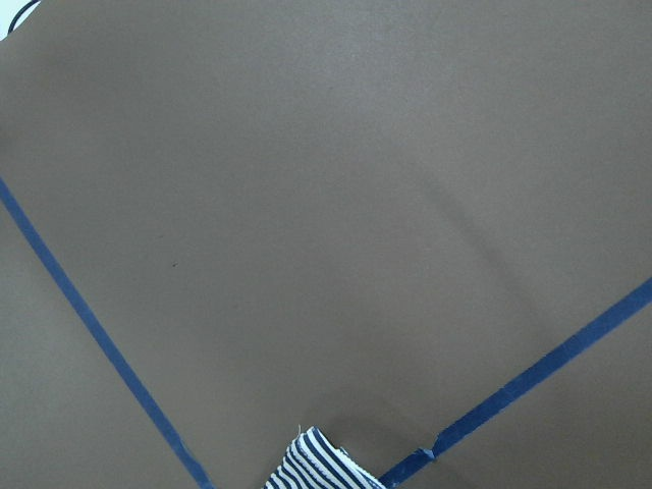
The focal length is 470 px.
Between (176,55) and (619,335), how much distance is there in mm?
316

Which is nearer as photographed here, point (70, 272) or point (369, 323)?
point (369, 323)

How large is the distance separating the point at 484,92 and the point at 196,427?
271 mm

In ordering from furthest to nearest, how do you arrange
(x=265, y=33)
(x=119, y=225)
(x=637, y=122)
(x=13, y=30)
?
(x=13, y=30)
(x=119, y=225)
(x=265, y=33)
(x=637, y=122)

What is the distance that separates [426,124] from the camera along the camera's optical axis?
0.901ft

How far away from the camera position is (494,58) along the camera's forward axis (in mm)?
267

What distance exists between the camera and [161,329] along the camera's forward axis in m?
0.313

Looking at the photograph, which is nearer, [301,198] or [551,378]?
[551,378]

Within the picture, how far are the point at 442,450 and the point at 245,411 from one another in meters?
0.122

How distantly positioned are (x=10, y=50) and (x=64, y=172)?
0.344 feet

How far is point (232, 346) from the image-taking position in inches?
11.83

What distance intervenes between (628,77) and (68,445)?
16.52 inches

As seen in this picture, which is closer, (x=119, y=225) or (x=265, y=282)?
(x=265, y=282)

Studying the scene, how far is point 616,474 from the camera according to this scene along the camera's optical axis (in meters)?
0.247

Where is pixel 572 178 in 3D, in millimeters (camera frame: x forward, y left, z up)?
(257, -133, 35)

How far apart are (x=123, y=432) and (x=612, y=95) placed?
36.3 cm

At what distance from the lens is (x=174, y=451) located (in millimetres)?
308

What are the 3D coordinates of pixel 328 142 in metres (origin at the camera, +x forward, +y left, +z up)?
(0.288, -0.001, 0.062)

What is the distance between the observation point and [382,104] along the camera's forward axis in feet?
0.921

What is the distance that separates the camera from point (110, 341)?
322 mm

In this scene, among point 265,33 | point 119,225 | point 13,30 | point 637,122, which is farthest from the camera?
point 13,30

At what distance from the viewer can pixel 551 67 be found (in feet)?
0.853

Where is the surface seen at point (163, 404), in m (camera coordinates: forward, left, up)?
(0.311, 0.108, -0.107)
